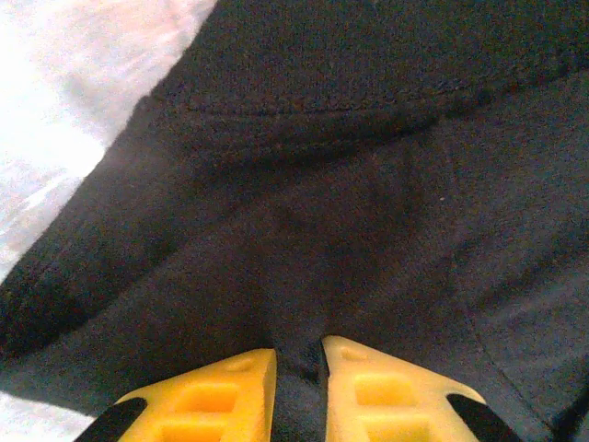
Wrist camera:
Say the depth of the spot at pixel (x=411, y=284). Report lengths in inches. Its depth is about 4 inches.
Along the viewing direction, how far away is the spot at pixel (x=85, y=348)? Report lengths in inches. Approximately 3 inches.
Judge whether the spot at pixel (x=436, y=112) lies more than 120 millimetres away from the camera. No.
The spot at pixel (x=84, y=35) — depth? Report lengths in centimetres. Somewhere near 6 centimetres.
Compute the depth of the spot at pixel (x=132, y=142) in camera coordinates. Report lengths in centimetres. About 7 centimetres.
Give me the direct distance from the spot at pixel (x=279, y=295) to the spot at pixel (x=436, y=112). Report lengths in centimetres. Looks like 6 centimetres.
